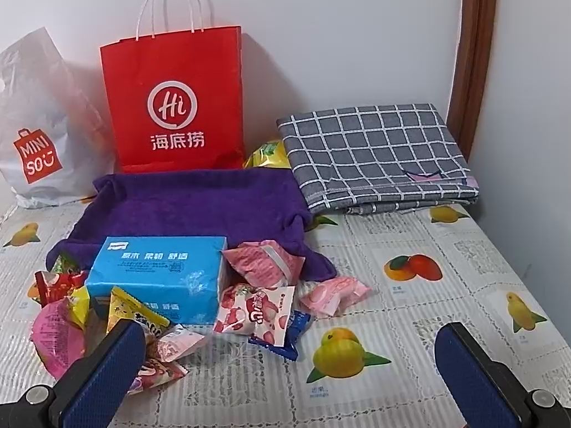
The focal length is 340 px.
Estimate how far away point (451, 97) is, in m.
0.668
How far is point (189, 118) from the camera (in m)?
0.523
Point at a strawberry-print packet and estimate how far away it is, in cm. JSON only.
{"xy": [253, 311], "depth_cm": 32.4}
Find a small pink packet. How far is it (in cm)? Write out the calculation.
Location: (334, 293)
Endpoints: (307, 309), (359, 281)
Apparent size = sqrt((359 - 307)**2 + (309 - 281)**2) = 59 px
Real size ~ 6.5 cm
Distance from the camera = focal length * real size / apparent size = 340 * 6.5 / 59 = 37.5 cm
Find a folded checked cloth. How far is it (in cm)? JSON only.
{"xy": [373, 157], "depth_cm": 59.5}
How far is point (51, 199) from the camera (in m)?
0.538
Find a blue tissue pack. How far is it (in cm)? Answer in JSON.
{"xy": [158, 277], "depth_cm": 32.8}
